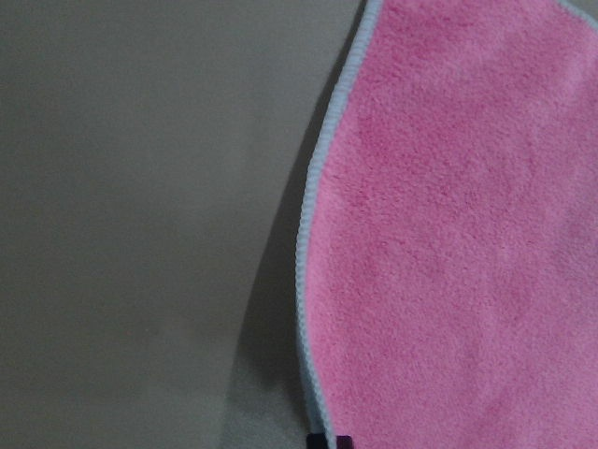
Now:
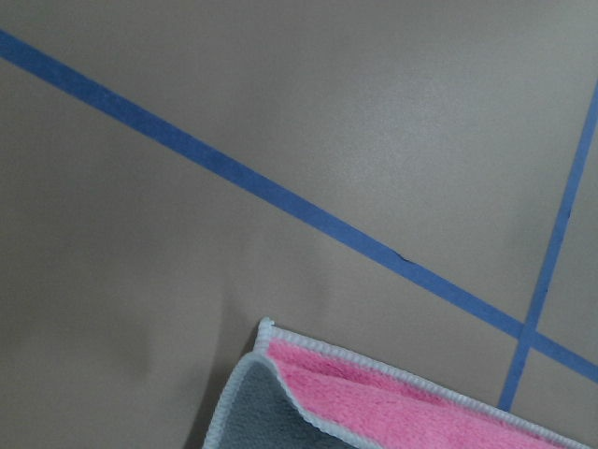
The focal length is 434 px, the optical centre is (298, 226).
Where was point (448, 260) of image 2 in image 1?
out of view
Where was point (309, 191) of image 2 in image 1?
out of view
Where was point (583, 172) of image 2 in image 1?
out of view
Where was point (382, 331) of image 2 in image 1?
out of view
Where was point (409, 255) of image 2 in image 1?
out of view
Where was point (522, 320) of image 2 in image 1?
out of view
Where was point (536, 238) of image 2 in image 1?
out of view
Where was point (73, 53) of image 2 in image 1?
out of view
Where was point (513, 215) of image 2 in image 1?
out of view
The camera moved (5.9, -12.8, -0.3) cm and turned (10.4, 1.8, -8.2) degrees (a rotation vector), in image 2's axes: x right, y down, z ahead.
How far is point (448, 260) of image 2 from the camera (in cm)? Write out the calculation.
In image 1: out of view, so can't triangulate
Estimated depth ≈ 24.0 cm
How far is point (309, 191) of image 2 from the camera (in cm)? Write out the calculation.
In image 1: out of view, so can't triangulate
Estimated depth ≈ 21.4 cm
